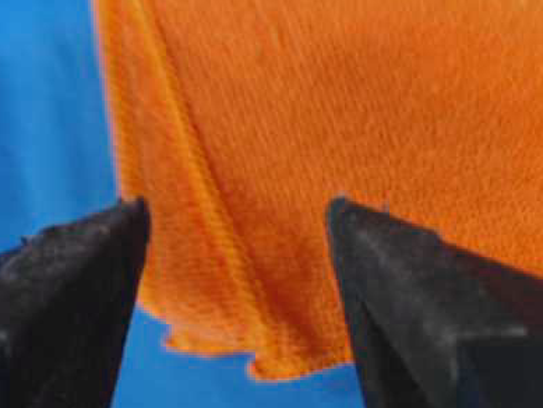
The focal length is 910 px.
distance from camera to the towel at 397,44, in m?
0.236
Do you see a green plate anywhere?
No.
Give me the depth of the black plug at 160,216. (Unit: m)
Not visible.
